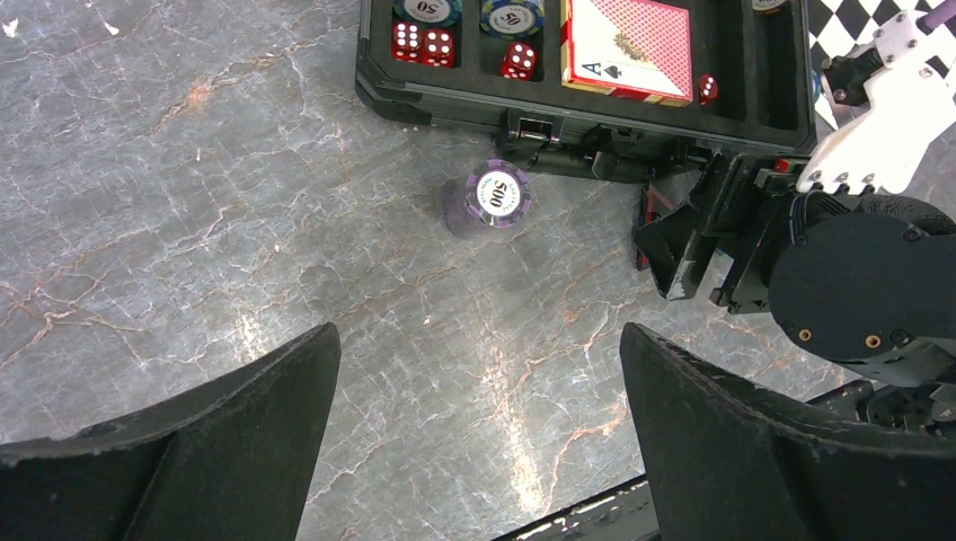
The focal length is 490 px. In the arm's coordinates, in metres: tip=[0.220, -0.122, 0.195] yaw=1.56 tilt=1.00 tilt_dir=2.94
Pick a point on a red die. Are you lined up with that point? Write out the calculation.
Red die: at (519, 61)
Going straight down, the gripper lands at: (402, 323)
Offset right in the picture ≈ 0.061 m
Offset up in the picture ≈ 0.160 m
Picture right, in the arm's axes = (cos(yaw), sin(yaw)) = (cos(1.56), sin(1.56)) = (0.011, 1.000)
Picture up, in the arm's axes = (-sin(yaw), cos(yaw)) = (-1.000, 0.011)
Move = offset right · picture right + offset up · picture up = 0.061 · (0.011, 1.000) + 0.160 · (-1.000, 0.011) = (-0.159, 0.063) m
Goal = tip + move = (0.220, -0.122) + (-0.159, 0.063) = (0.061, -0.059) m
Distance to move = √((-0.159)² + 0.063²) = 0.171 m
Lined up (within 0.02 m)? 0.171 ≥ 0.02, so no
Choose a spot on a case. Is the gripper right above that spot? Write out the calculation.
Case: at (572, 132)
Going straight down, the gripper lands at: (402, 323)
Offset right in the picture ≈ 0.103 m
Offset up in the picture ≈ 0.123 m
Picture right, in the arm's axes = (cos(yaw), sin(yaw)) = (cos(1.56), sin(1.56)) = (0.011, 1.000)
Picture up, in the arm's axes = (-sin(yaw), cos(yaw)) = (-1.000, 0.011)
Move = offset right · picture right + offset up · picture up = 0.103 · (0.011, 1.000) + 0.123 · (-1.000, 0.011) = (-0.122, 0.104) m
Goal = tip + move = (0.220, -0.122) + (-0.122, 0.104) = (0.098, -0.018) m
Distance to move = √((-0.122)² + 0.104²) = 0.160 m
Lined up (within 0.02 m)? 0.160 ≥ 0.02, so no
